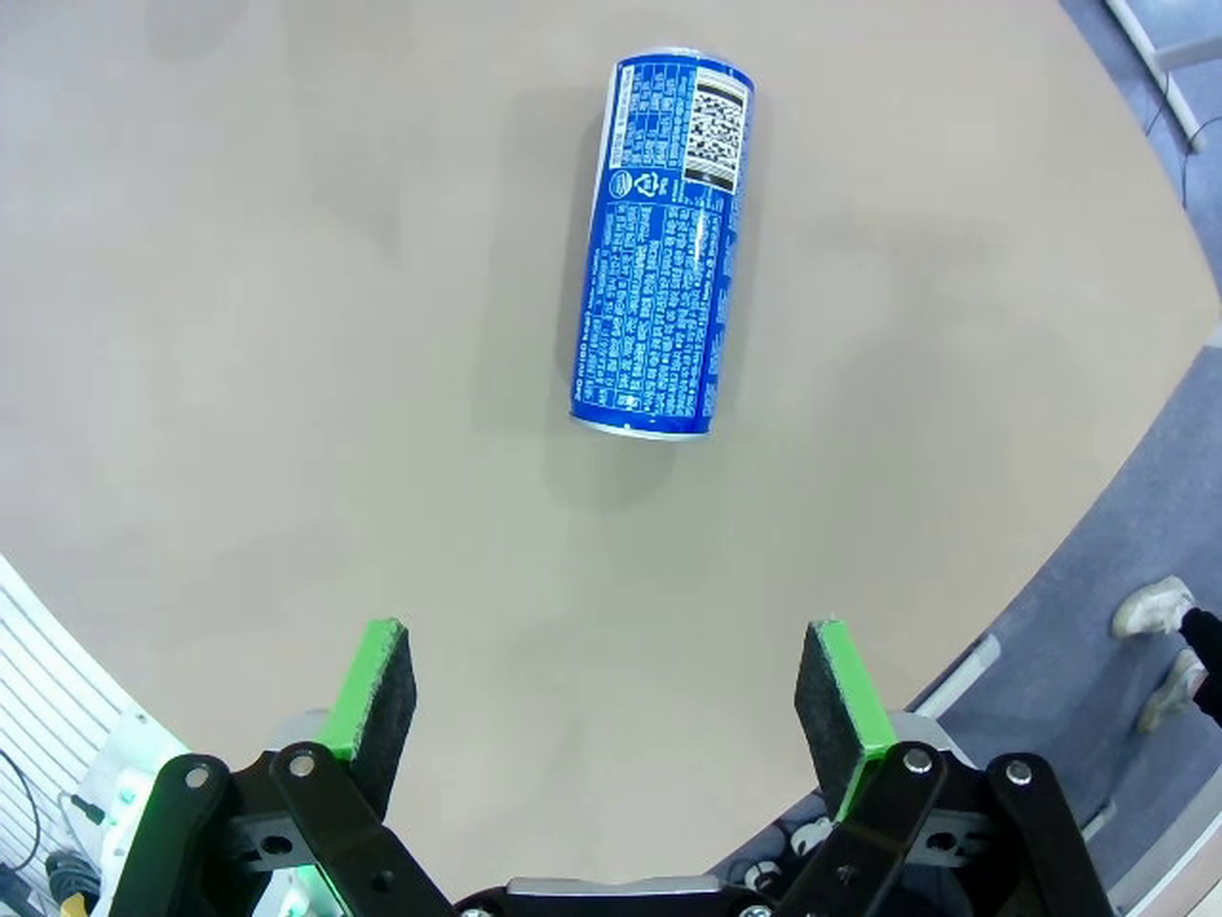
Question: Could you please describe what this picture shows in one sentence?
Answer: A blue can with white printing lies on its side on a beige surface, with the green-tipped black jaws of a gripper in the foreground and someone's feet in light shoes on the floor to the right.

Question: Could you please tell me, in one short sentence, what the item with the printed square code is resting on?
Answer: It is resting on a beige tabletop.

Question: What gripper opening do I need for the blue can at <659, 241>, in millimetres?
Answer: 49

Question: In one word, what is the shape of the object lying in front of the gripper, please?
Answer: Cylindrical

